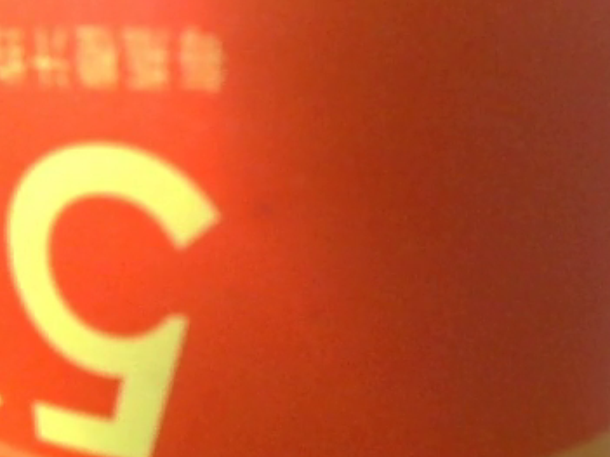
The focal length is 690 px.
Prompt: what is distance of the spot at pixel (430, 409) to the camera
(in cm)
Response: Close to 4.2 centimeters.

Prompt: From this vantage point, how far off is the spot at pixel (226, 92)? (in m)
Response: Its depth is about 0.038 meters.

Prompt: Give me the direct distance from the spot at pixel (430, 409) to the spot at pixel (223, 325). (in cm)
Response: About 1.4 centimeters apart.

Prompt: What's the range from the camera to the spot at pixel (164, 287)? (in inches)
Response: About 1.6 inches from the camera.

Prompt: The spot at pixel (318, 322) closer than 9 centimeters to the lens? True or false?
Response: True

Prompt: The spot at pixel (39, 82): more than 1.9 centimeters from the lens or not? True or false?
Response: True

